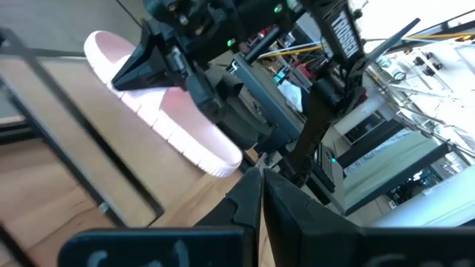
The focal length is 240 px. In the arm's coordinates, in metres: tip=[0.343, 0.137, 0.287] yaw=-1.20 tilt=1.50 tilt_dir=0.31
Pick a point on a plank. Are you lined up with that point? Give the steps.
Plank: pixel (48, 210)
Spot straight below the gripper: below the picture
Gap right in the picture ≈ -0.087 m
Gap up in the picture ≈ 0.140 m
Picture right, in the arm's axes = (cos(yaw), sin(yaw)) = (cos(-1.20), sin(-1.20)) = (0.362, -0.932)
Picture up, in the arm's axes = (-sin(yaw), cos(yaw)) = (0.932, 0.362)
Move = gap right · picture right + gap up · picture up = -0.087 · (0.362, -0.932) + 0.140 · (0.932, 0.362) = (0.099, 0.132) m
New position = tip + move = (0.343, 0.137) + (0.099, 0.132) = (0.442, 0.269) m
Length of the move = √(0.099² + 0.132²) = 0.165 m
Lined up (within 0.02 m)? 0.165 ≥ 0.02, so no
